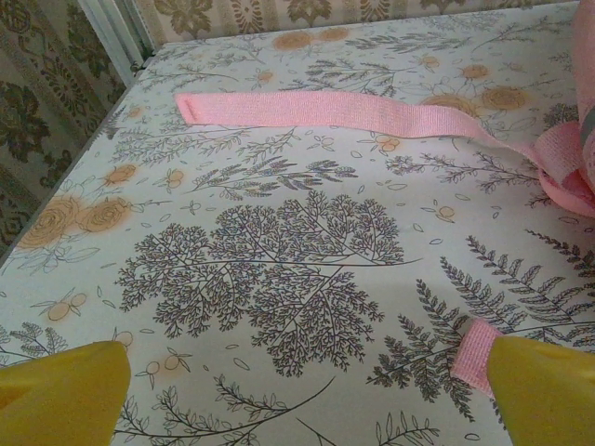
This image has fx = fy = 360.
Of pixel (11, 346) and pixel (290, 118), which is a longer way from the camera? pixel (290, 118)
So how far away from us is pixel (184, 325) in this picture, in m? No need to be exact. 0.18
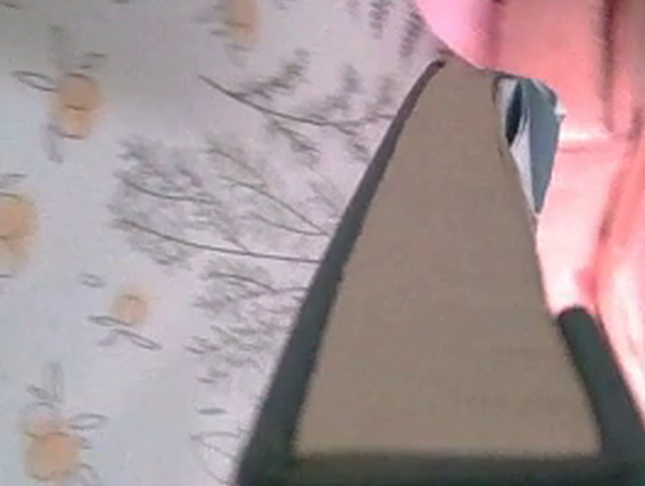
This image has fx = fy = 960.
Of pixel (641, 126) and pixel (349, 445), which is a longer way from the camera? pixel (641, 126)
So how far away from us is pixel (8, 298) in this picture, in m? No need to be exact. 0.24
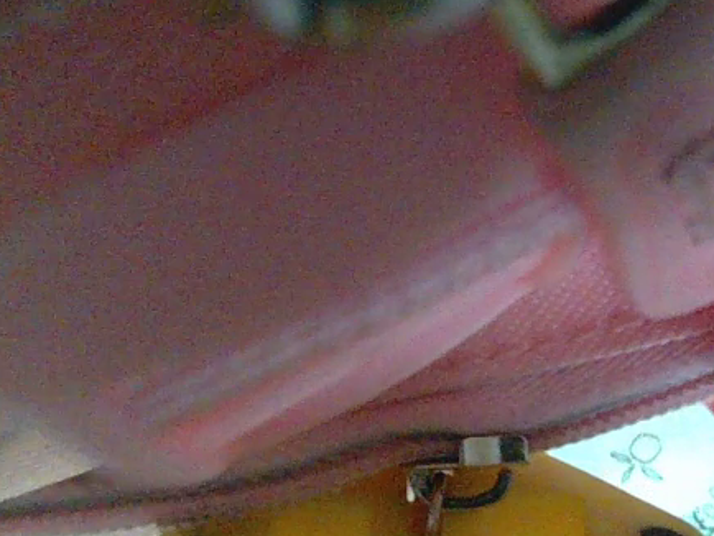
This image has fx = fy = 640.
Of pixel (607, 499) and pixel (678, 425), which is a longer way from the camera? pixel (678, 425)
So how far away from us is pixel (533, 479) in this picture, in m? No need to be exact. 0.07
